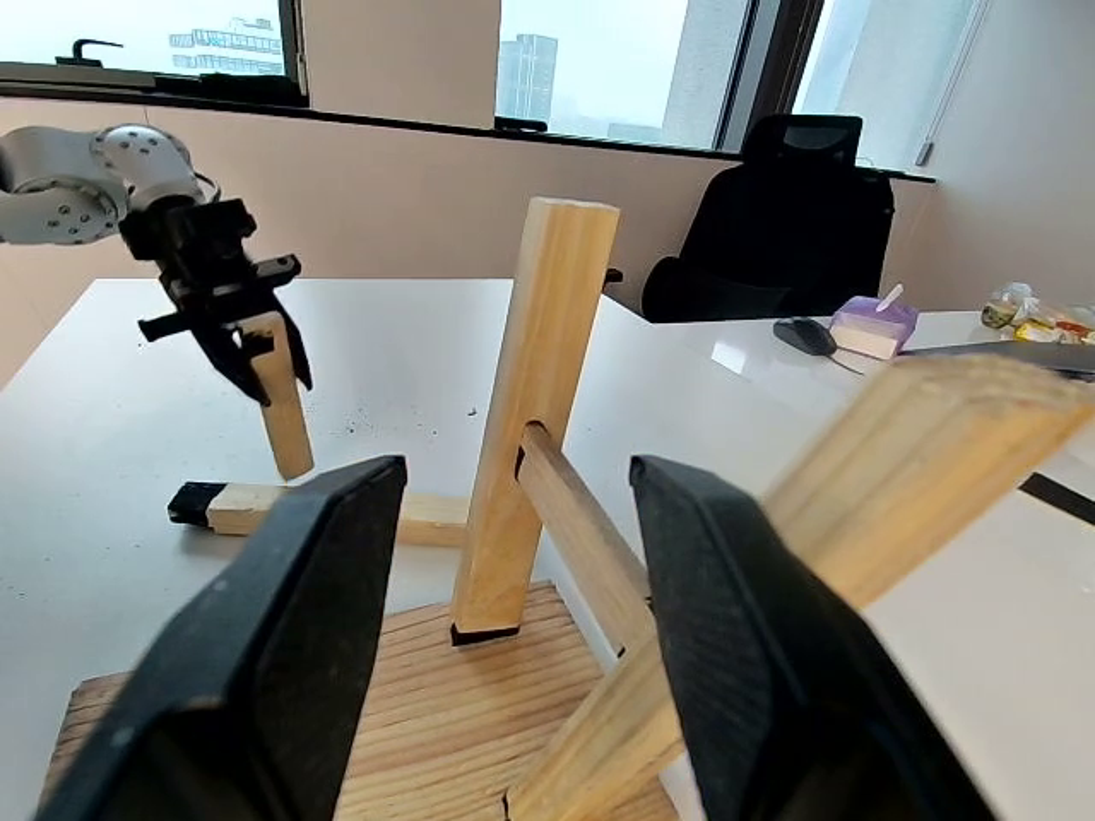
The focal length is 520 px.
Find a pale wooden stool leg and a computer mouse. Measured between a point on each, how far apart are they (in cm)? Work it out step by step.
Pale wooden stool leg: pixel (568, 235), depth ≈ 20.8 cm
Computer mouse: pixel (799, 332), depth ≈ 79.8 cm
Offset across the image ≈ 40.4 cm
Depth offset = 79.8 - 20.8 = 59.0 cm
Straight-line distance = √(offset across the image² + depth offset²) = √(40.4² + 59.0²) = 71.5 cm
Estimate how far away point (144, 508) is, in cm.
35.6
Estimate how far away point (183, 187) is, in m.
0.333
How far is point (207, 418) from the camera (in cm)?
46.0
